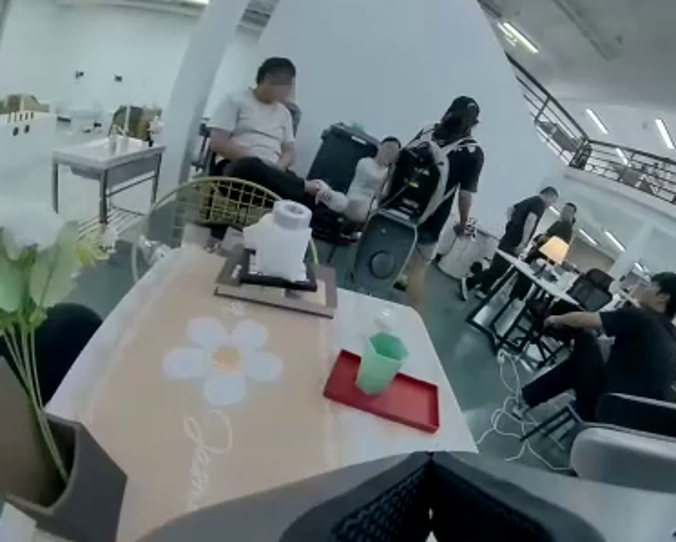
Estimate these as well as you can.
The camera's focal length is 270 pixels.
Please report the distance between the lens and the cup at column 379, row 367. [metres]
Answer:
0.39 metres
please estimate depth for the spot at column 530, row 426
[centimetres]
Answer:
124 centimetres
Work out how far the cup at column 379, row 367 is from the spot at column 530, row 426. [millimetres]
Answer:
1631 millimetres
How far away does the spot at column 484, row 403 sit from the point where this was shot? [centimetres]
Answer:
137 centimetres
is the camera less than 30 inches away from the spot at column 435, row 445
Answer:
yes
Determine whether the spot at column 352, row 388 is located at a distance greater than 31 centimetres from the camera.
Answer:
yes
